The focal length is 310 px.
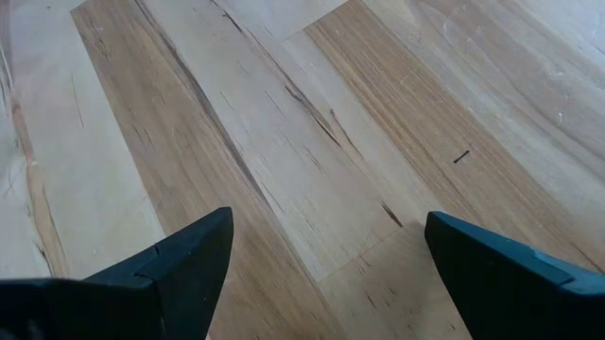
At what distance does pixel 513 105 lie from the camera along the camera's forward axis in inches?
4.78

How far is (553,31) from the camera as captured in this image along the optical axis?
128 millimetres

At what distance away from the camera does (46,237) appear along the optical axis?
136 millimetres

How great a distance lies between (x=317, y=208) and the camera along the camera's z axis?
122 mm

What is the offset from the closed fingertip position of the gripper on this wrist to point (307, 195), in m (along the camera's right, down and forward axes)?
(-0.011, -0.008, 0.015)

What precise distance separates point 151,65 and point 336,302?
143mm

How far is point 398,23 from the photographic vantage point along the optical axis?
0.463 feet

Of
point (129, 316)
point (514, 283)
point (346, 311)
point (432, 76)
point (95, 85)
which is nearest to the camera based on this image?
point (129, 316)

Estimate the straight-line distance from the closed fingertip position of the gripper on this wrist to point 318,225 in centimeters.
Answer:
1.3

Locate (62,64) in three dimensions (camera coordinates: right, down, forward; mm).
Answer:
(-134, -58, 166)

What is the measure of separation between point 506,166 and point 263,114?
10.0cm

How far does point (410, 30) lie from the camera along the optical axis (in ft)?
0.456

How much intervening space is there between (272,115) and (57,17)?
15.2cm

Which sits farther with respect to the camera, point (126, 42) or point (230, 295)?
point (126, 42)

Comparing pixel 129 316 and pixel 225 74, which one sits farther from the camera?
pixel 225 74

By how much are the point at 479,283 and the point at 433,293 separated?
0.090 ft

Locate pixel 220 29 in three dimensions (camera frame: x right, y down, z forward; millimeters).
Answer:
(-45, -72, 156)

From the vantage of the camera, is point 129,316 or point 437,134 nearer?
point 129,316

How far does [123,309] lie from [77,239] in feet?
0.371

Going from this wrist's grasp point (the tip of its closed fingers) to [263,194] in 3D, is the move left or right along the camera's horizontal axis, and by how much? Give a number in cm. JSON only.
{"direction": "left", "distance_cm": 2.9}

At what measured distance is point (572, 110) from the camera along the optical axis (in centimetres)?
11.7

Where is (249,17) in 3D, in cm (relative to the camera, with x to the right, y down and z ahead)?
(-3.0, -7.8, 15.6)

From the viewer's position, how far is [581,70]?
0.121m

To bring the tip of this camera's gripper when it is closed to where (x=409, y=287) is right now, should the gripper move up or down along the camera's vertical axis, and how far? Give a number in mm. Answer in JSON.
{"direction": "down", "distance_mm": 23}

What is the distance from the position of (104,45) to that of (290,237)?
0.485 feet

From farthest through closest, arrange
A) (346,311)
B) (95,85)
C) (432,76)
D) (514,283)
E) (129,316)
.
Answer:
(95,85) → (432,76) → (346,311) → (514,283) → (129,316)

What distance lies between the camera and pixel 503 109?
12.2cm
